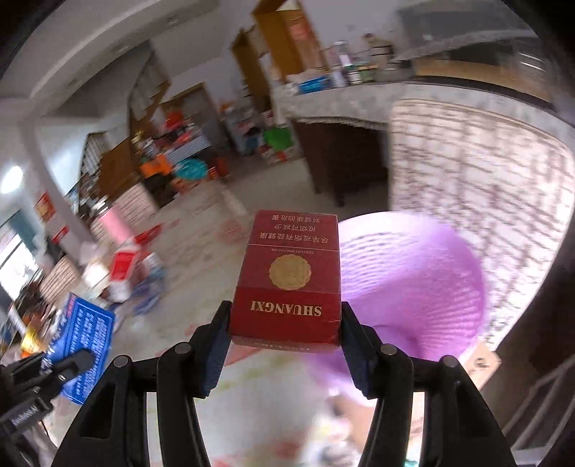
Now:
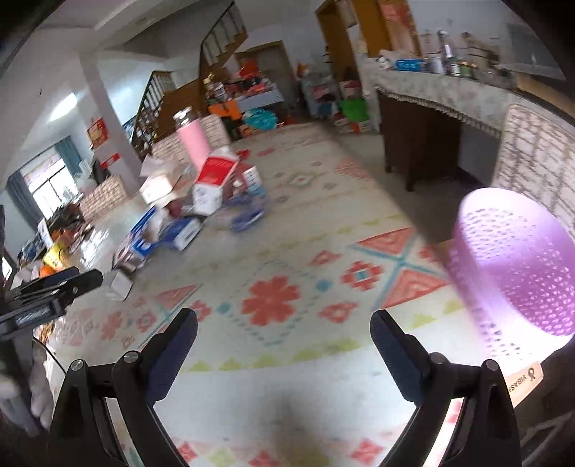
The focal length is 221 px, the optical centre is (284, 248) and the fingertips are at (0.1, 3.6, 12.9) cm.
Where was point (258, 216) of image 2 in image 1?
[155, 300]
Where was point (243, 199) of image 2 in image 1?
[143, 287]
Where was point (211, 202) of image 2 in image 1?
[124, 292]
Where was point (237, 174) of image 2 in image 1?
[139, 263]
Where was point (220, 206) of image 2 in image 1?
[130, 294]
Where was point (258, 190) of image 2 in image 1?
[159, 272]
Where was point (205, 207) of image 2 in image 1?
[122, 296]
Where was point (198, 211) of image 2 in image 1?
[119, 299]
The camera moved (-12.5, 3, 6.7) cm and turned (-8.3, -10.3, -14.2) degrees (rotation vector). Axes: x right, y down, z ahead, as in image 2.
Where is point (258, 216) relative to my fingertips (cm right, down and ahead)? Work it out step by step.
Same point in image 1: (155, 300)
Lens distortion: too large to triangulate
Depth ≈ 29.1 cm
Right of the camera = (x − centre x) × depth / focal length = (258 − 284) × 29.1 / 221 = -3.4 cm
Down from the camera = (y − centre y) × depth / focal length = (216 − 248) × 29.1 / 221 = -4.2 cm
Offset = (right, down, depth) − fingertips = (-3.4, -4.2, 29.1) − (0.1, 3.6, 12.9) = (-3.5, -7.8, 16.2) cm
Between the fingers? no
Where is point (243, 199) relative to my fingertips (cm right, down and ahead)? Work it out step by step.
Same point in image 1: (143, 287)
Lens distortion: too large to triangulate
Depth ≈ 28.7 cm
Right of the camera ≈ -5.4 cm
Down from the camera ≈ -6.5 cm
Offset = (right, down, depth) − fingertips = (-5.4, -6.5, 28.7) − (0.1, 3.6, 12.9) = (-5.5, -10.1, 15.8) cm
Between the fingers? no
